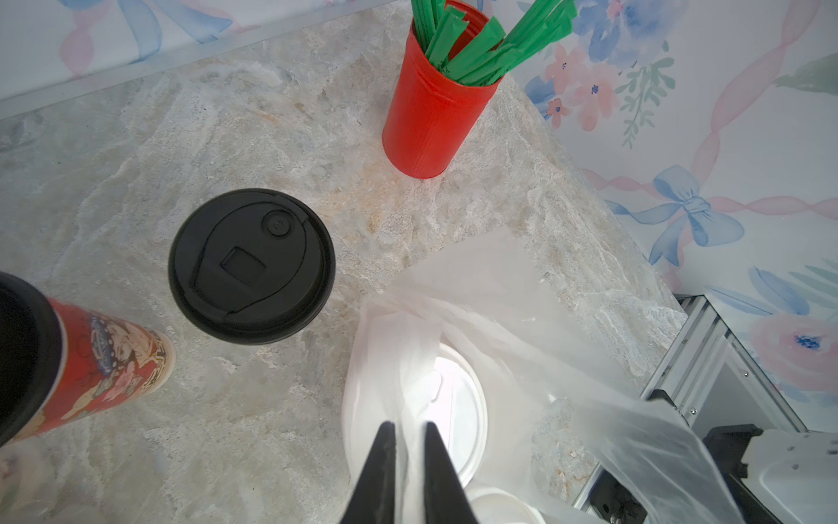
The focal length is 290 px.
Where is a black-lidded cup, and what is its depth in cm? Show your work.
Pixel: (251, 259)
Edges: (252, 189), (252, 344)
Span in pixels = 344 - 189 = 155 px
True span ≈ 8.4 cm
Distance from the camera = focal length · true span / span in pixels = 290 · 8.4 / 155 = 15.7 cm
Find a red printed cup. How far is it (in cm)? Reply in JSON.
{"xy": [91, 361], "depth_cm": 17.0}
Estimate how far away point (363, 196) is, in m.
0.385
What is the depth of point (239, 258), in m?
0.161
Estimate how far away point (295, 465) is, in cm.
29.5
